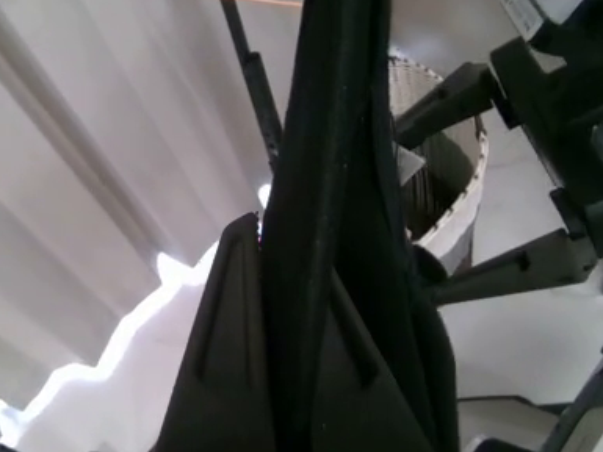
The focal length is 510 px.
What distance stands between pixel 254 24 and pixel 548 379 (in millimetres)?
1027

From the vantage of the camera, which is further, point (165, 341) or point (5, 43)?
point (165, 341)

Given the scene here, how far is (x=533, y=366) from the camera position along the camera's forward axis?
3.982 feet

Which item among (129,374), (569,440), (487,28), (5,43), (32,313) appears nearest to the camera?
(569,440)

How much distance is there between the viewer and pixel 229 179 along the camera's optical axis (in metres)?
1.321

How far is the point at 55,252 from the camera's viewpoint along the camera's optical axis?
1014 millimetres

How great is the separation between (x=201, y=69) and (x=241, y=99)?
168 mm

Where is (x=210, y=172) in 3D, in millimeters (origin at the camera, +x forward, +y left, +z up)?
(1262, 229, 132)

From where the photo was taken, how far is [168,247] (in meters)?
1.296

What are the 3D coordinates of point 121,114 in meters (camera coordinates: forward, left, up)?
(1.015, 0.370, 0.229)

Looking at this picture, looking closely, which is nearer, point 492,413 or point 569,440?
point 569,440

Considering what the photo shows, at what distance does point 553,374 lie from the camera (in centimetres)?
119.5

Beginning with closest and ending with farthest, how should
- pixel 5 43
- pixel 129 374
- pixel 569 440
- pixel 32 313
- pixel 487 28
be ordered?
pixel 569 440, pixel 5 43, pixel 32 313, pixel 129 374, pixel 487 28

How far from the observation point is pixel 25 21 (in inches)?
31.57

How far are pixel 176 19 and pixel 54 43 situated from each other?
0.851ft

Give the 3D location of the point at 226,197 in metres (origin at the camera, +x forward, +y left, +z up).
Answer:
(1.347, 0.202, 0.074)

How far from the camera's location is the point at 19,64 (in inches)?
32.63

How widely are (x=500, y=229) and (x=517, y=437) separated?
677mm

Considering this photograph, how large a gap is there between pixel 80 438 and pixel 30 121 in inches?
32.87

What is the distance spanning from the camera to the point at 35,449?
1226mm

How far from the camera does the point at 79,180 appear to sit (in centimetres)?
100.5

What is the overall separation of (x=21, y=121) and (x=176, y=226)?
0.489 meters

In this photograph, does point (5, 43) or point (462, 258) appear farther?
point (462, 258)
